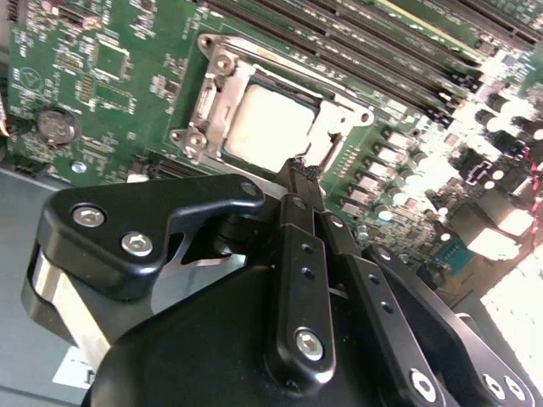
Euclidean distance the cpu at 267,127 to the green motherboard at 111,76: 9.0 cm
the cpu at 267,127 distance to camera: 18.6 cm
range to the round coin battery at 56,126: 19.3 cm
viewer distance to the green motherboard at 111,76: 18.3 cm
the round coin battery at 56,126_width: 2.4 cm
